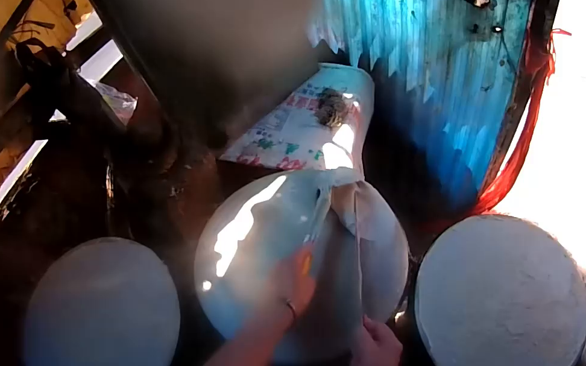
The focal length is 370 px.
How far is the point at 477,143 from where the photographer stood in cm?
112.4

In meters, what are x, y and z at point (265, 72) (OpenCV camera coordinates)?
(-0.073, -0.308, 0.998)

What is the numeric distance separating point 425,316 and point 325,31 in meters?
0.869

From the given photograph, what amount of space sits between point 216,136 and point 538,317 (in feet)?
2.764

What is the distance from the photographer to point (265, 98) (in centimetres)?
103.0

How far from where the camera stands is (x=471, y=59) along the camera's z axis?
904 mm

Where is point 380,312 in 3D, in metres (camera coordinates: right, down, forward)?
(0.140, 0.203, 0.553)

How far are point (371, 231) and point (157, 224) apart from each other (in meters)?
0.587

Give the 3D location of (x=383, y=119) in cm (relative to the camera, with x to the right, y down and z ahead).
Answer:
(31.1, -21.9, 124.2)

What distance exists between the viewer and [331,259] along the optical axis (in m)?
0.602

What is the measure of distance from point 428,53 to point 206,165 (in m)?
0.685

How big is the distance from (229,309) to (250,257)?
99mm

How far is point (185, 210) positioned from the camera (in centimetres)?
86.8

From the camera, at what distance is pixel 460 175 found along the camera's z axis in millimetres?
1273

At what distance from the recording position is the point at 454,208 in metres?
1.397

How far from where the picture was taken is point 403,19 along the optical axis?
3.038ft

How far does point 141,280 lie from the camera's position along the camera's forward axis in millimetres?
623
